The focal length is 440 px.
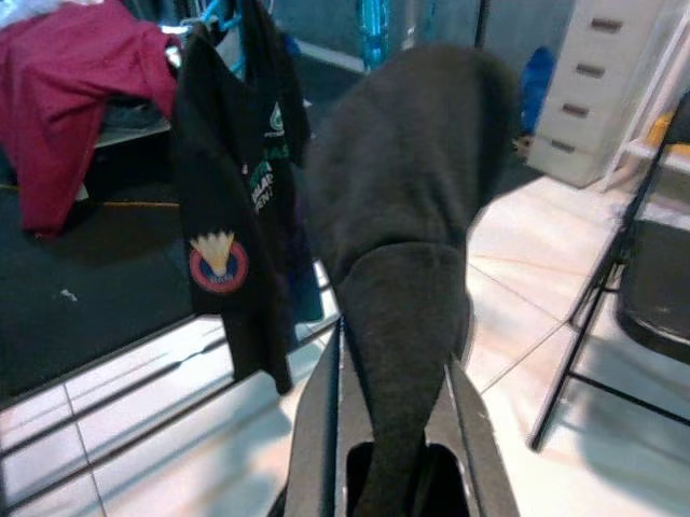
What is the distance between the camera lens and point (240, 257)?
0.615m

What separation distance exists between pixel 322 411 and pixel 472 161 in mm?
80

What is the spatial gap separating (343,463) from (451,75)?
0.341 ft

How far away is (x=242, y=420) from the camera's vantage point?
886 mm

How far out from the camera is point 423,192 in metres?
0.106

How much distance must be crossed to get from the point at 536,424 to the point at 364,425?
995mm

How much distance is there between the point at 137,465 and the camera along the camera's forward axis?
32.10 inches

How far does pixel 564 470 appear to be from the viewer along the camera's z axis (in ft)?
2.767

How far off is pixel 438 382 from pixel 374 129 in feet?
0.234

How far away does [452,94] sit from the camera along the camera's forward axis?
120 millimetres

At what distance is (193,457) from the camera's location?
0.830 metres

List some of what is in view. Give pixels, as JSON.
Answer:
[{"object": "badge", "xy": [219, 265]}]

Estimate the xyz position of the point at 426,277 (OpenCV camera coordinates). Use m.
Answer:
(0.015, 0.004, 0.083)

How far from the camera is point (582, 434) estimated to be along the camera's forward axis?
2.924 ft

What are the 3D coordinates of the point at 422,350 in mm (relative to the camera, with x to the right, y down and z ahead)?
(13, 16, 75)

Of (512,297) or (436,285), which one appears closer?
(436,285)

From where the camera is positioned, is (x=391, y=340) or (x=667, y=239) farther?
(x=667, y=239)

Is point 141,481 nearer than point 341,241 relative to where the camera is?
No
